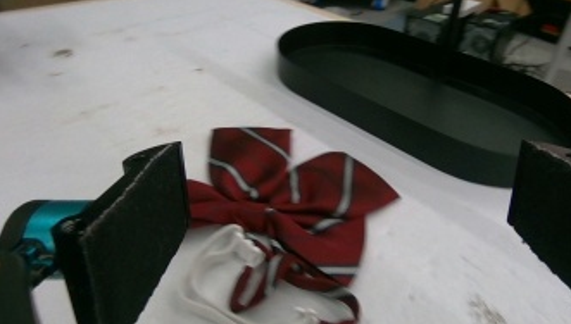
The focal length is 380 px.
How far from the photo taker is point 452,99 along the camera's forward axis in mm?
352

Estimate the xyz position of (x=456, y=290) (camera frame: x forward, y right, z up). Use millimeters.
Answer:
(192, 89, -67)

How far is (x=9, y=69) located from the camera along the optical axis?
1.264 feet

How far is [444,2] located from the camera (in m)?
1.697

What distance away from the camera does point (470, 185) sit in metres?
0.256

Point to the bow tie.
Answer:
(288, 197)

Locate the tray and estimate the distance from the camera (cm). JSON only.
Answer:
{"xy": [495, 164], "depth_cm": 24.3}

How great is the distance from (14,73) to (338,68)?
12.80 inches

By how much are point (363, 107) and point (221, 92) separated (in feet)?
0.445

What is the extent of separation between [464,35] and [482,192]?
163.3cm

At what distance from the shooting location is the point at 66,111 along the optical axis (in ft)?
1.064

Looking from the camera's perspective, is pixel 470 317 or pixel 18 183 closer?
pixel 470 317

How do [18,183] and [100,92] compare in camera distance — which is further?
[100,92]

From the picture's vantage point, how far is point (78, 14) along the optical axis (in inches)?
20.79

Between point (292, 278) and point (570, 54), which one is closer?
point (292, 278)

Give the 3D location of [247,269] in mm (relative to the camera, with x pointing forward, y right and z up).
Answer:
(193, -19, -54)

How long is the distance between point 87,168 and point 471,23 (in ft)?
5.712

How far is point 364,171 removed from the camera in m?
0.254

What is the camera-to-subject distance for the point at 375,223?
229 mm
